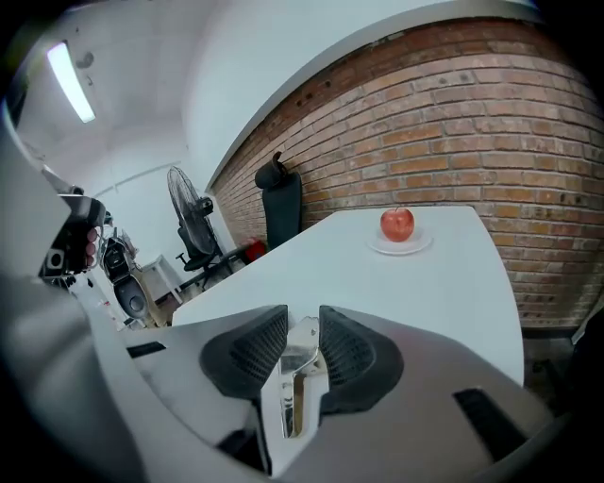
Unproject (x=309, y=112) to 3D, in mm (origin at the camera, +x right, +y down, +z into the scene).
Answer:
(34, -661, 601)

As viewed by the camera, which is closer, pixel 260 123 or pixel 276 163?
pixel 276 163

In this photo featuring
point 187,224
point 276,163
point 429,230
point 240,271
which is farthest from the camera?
point 187,224

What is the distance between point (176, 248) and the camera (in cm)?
211.0

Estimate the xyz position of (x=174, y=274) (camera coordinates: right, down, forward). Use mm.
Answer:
(-2346, 642, 2072)

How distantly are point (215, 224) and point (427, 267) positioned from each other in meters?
2.925

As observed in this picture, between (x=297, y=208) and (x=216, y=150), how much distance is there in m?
1.217

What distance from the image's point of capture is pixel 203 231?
1.151 m

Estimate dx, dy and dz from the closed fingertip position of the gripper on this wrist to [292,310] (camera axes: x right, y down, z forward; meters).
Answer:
(-0.011, 0.073, 0.133)

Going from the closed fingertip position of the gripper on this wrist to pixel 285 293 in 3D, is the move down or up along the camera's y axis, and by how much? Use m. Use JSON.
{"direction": "down", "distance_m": 0.058}

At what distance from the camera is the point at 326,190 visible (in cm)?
77.0

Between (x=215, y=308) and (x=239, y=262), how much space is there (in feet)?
8.289

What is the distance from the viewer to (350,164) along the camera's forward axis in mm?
610

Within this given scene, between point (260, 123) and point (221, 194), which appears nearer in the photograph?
point (260, 123)

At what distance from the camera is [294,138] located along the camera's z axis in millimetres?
738

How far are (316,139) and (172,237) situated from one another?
2.809 m

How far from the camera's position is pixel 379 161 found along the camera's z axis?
20.32 inches

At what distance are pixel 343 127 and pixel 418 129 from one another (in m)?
0.315

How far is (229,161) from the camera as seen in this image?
1.392 meters

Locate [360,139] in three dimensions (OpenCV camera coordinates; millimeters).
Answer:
(249, -437, 523)

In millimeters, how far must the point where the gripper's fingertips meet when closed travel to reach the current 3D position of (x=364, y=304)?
150

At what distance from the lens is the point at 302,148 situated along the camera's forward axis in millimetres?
742

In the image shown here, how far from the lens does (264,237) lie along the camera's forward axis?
1.573 m

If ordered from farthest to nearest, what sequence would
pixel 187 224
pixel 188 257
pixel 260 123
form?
1. pixel 188 257
2. pixel 187 224
3. pixel 260 123

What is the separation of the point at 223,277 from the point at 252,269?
7.195 feet

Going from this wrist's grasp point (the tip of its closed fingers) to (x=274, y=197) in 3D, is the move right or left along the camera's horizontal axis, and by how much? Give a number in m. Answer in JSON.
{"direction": "left", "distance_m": 0.182}
